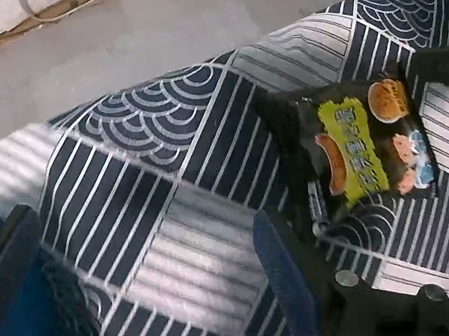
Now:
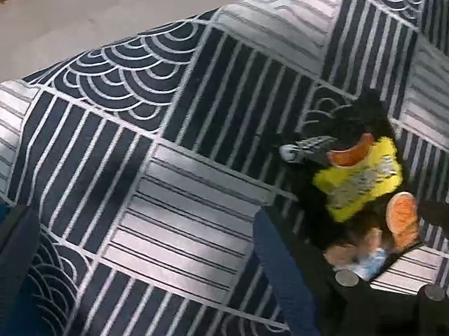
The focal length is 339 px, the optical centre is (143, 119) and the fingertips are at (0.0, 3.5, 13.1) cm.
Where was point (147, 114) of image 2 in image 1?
[167, 157]
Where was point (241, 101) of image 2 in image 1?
[256, 143]
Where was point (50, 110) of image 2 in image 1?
[75, 154]
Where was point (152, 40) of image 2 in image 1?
[171, 85]
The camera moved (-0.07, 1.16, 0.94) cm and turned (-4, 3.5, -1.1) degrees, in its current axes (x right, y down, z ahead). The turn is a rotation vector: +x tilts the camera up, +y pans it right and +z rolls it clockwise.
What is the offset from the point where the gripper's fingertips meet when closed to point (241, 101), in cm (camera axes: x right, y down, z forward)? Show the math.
Match in image 1: (256, 143)
Lens distortion: too large to triangulate
Depth ≈ 18.6 cm
Right of the camera = (x − centre x) × depth ÷ focal length = (241 − 143) × 18.6 ÷ 339 = 5.4 cm
Down from the camera = (y − centre y) × depth ÷ focal length = (101 − 119) × 18.6 ÷ 339 = -1.0 cm
From the fingertips = (right, down, depth) − fingertips = (5.4, -1.0, 18.6) − (0.0, 3.5, 13.1) = (5.4, -4.5, 5.5) cm
Between the fingers? no
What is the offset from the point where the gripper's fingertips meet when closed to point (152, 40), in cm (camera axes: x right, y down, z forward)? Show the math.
Match in image 1: (171, 85)
Lens distortion: too large to triangulate
Depth ≈ 19.4 cm
Right of the camera = (x − centre x) × depth ÷ focal length = (152 − 143) × 19.4 ÷ 339 = 0.5 cm
Down from the camera = (y − centre y) × depth ÷ focal length = (40 − 119) × 19.4 ÷ 339 = -4.5 cm
From the fingertips = (right, down, depth) − fingertips = (0.5, -4.5, 19.4) − (0.0, 3.5, 13.1) = (0.5, -8.0, 6.3) cm
Between the fingers? no
